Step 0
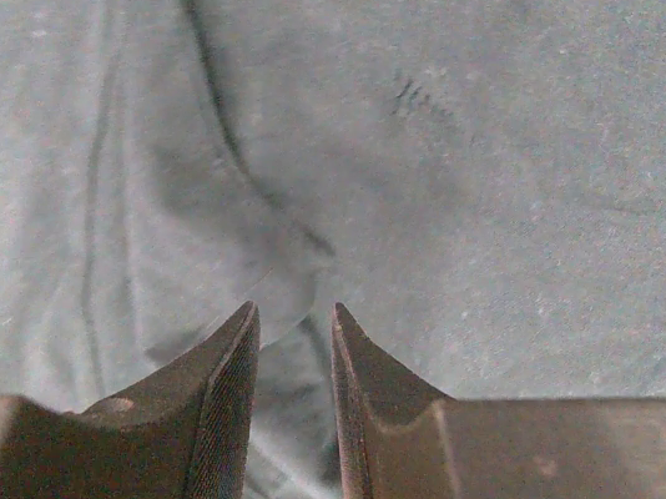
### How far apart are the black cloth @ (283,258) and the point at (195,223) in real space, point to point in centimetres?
The real-world distance between the black cloth @ (283,258) and the point at (195,223) is approximately 3.5 centimetres.

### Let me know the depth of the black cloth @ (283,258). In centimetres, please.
The estimated depth of the black cloth @ (283,258) from the camera is 18.2 centimetres.

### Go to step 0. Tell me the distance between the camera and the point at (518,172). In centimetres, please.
From where the picture was taken, the point at (518,172) is about 16.2 centimetres away.

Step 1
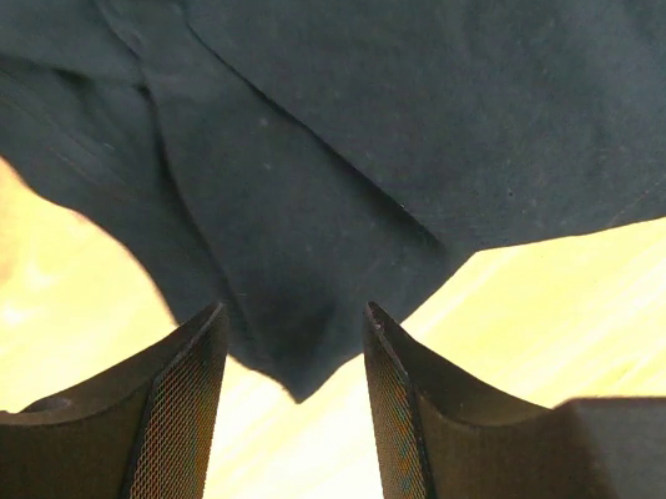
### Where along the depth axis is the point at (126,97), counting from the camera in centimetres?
The point at (126,97) lies at roughly 15.2 centimetres from the camera.

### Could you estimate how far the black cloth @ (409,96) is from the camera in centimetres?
In camera coordinates, the black cloth @ (409,96) has a depth of 16.3 centimetres.

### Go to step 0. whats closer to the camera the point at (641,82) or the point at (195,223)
The point at (641,82) and the point at (195,223) differ in depth, and the closer of them is the point at (641,82).

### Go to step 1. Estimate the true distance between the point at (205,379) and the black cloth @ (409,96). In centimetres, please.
The real-world distance between the point at (205,379) and the black cloth @ (409,96) is approximately 11.0 centimetres.

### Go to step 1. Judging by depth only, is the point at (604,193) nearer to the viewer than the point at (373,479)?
Yes

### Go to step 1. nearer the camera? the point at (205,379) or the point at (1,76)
Comparing the point at (205,379) and the point at (1,76), the smaller distance from the camera belongs to the point at (205,379).

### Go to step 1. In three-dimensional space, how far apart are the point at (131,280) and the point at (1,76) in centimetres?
The straight-line distance between the point at (131,280) and the point at (1,76) is 8.0 centimetres.

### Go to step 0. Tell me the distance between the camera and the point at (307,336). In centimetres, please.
Looking through the camera, the point at (307,336) is about 20.0 centimetres away.

